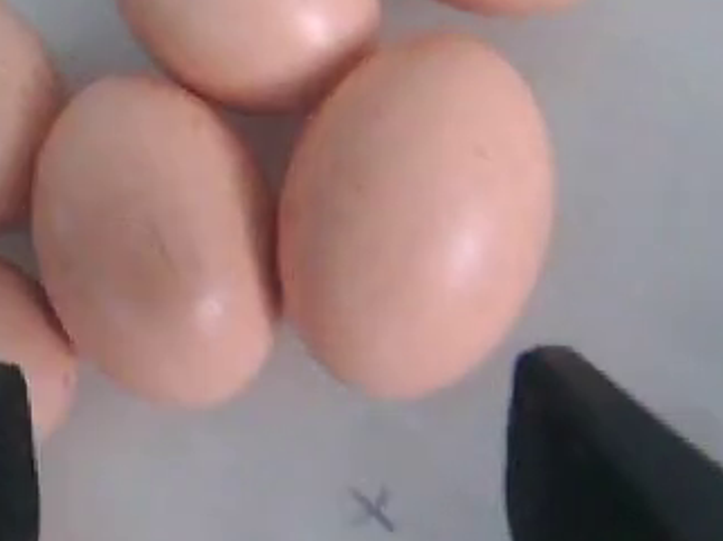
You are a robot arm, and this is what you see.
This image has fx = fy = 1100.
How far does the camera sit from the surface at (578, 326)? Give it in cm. The estimated depth of the surface at (578, 326) from the camera is 20.6 cm.
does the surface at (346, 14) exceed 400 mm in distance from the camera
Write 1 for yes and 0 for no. 0
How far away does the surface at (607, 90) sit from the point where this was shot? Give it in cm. The surface at (607, 90) appears at a camera distance of 20.8 cm.
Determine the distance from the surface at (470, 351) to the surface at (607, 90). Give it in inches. A straight line from the surface at (470, 351) to the surface at (607, 90) would be 2.6 in long.
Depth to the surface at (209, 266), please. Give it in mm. The depth of the surface at (209, 266) is 178 mm.
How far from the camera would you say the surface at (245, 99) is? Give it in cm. The distance from the camera to the surface at (245, 99) is 18.9 cm.
